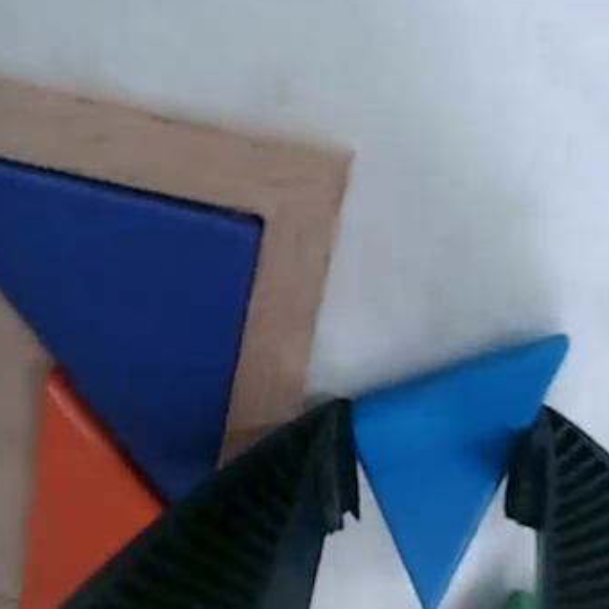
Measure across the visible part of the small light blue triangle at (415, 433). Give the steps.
Physical size: about 2.4 cm
Edge pixels: (353, 400), (501, 478)
Apparent size = sqrt((501 - 353)^2 + (478 - 400)^2) = 167 px
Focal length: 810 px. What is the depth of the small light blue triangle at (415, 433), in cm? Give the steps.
Depth = focal length * physical size / apparent size = 810 * 2.4 / 167 = 11.6 cm
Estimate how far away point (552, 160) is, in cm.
10.4
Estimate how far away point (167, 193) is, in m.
0.097
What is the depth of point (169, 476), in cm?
11.3
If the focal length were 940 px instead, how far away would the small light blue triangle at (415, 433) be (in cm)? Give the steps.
Depth = focal length * physical size / apparent size = 940 * 2.4 / 167 = 13.5 cm
